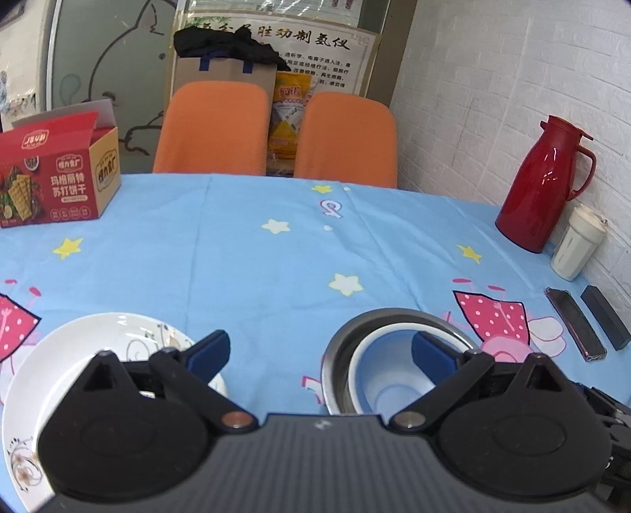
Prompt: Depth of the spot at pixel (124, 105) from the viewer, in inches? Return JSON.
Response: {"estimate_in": 40.1}

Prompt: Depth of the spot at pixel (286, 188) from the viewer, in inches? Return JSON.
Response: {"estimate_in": 19.1}

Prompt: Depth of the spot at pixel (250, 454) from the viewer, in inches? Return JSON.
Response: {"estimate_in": 1.9}

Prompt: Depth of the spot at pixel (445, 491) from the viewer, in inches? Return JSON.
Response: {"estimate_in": 1.5}

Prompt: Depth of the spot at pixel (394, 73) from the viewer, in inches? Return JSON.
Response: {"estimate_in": 46.4}

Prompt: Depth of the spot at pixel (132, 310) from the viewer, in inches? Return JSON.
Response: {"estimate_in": 8.9}

